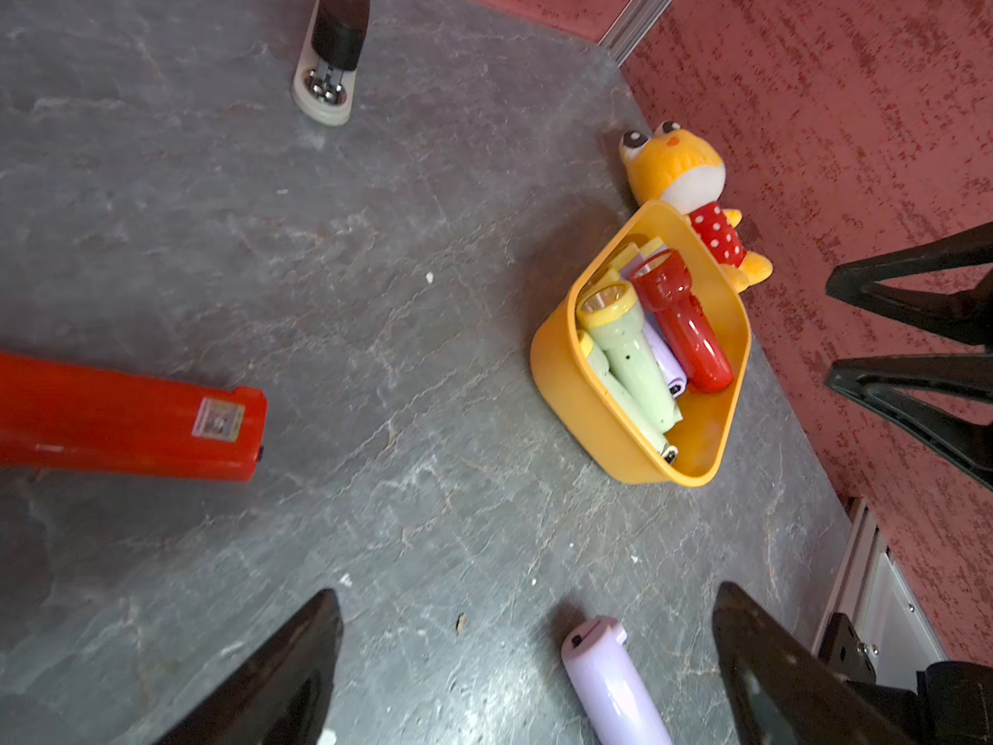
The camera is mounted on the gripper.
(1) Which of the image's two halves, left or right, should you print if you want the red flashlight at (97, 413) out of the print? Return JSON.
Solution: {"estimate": "right"}
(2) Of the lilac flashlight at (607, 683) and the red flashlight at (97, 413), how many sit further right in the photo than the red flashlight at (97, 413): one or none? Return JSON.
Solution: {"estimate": "one"}
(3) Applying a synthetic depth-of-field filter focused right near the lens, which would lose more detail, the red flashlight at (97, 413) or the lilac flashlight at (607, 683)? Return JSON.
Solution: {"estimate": "the lilac flashlight"}
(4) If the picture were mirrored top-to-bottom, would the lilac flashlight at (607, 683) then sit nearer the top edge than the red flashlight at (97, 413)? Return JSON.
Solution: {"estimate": "yes"}
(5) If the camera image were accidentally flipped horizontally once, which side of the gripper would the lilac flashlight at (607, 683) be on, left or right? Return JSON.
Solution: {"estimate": "left"}
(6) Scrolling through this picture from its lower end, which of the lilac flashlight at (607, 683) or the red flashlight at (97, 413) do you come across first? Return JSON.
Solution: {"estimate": "the lilac flashlight"}
